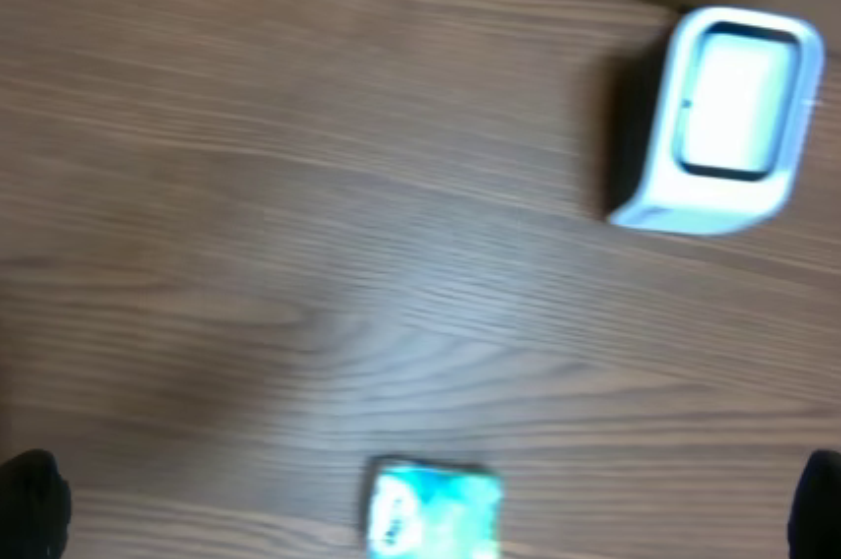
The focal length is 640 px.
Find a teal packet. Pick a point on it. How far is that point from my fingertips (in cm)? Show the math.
Where the fingertips would meet: at (386, 491), depth ≈ 9.5 cm
Teal packet: at (432, 500), depth ≈ 36.6 cm
Ahead = object depth - fingertip depth = 36.6 - 9.5 = 27.1 cm
Right of the fingertips ≈ 2.3 cm
Down from the fingertips ≈ 10.1 cm
Distance = √(ahead² + right² + down²) = √(27.1² + 2.3² + 10.1²) = 29.0 cm
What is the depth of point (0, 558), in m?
0.082
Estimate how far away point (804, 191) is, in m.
0.452
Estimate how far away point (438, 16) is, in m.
0.419
